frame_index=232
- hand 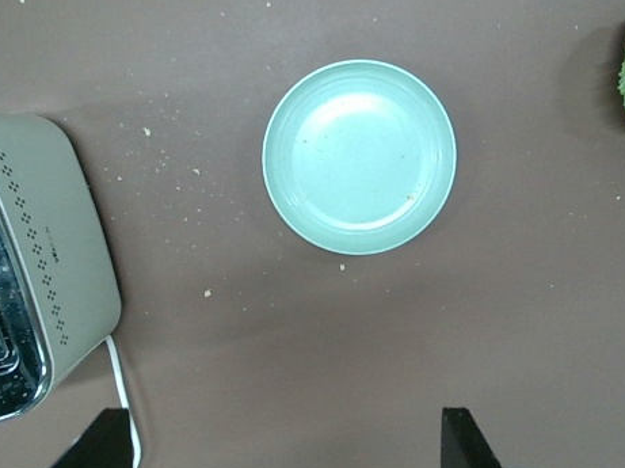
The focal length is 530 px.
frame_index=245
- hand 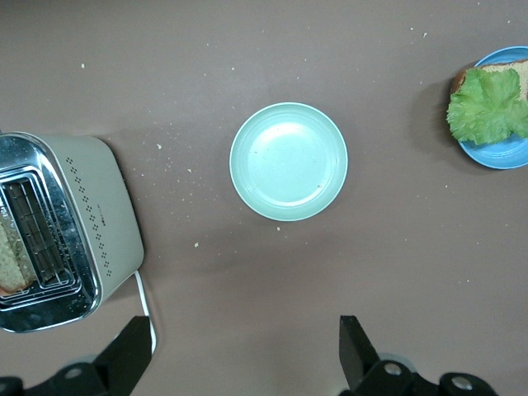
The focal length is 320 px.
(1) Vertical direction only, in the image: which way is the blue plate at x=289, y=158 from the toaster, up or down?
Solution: Up.
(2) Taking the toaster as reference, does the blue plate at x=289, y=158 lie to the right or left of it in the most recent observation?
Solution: Right.
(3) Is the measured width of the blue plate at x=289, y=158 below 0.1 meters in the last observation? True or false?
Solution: False.
